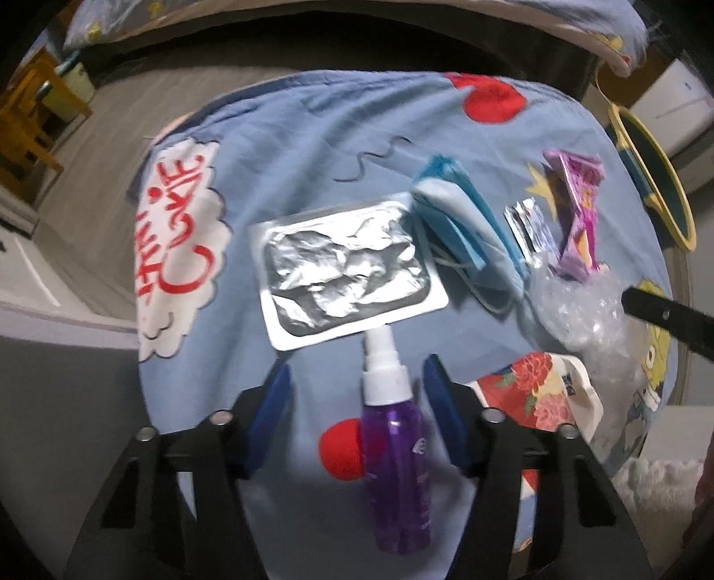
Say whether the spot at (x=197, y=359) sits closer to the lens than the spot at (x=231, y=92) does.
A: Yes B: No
A: Yes

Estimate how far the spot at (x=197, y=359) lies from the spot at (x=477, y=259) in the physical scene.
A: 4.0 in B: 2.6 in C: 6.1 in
C: 6.1 in

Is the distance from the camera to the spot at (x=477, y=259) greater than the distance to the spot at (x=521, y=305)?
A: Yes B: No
B: No

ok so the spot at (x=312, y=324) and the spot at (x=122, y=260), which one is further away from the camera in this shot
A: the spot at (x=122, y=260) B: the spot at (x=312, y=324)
A: the spot at (x=122, y=260)

